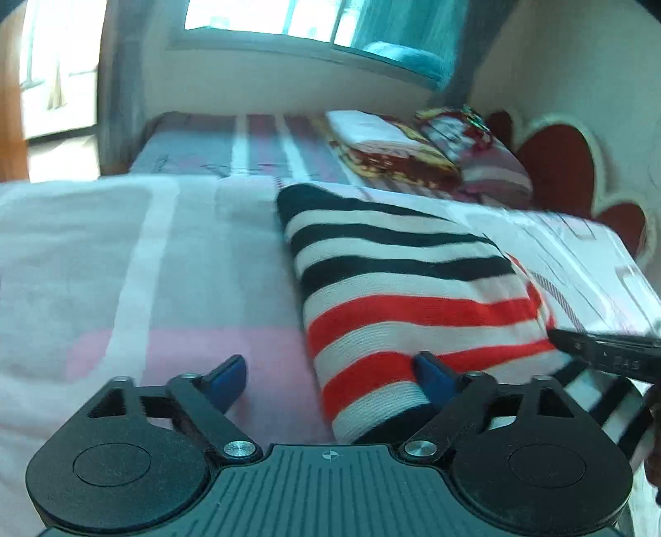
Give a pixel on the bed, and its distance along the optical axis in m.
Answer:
[123,264], 0.188 m

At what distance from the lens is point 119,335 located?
153mm

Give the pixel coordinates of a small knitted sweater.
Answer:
[396, 298]

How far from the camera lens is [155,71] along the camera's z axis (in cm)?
109.3

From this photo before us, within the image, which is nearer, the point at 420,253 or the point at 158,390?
the point at 158,390

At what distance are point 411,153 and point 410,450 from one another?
126.0cm

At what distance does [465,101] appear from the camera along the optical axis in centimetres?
162.6

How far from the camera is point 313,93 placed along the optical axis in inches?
58.74

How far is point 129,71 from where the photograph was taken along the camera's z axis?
970 mm

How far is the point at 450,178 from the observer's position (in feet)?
4.060

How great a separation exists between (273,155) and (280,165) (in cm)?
9.4

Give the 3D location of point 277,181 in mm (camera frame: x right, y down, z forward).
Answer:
(-62, -116, 326)

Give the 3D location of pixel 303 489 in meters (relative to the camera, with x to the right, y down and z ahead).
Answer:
(-0.006, 0.041, 0.053)

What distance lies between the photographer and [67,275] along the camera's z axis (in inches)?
6.48

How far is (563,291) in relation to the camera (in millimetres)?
324

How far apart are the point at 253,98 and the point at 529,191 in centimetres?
152.5

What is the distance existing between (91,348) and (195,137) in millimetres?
1221

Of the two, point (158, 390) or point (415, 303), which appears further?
point (415, 303)

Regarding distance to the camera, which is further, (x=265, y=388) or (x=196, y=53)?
(x=196, y=53)
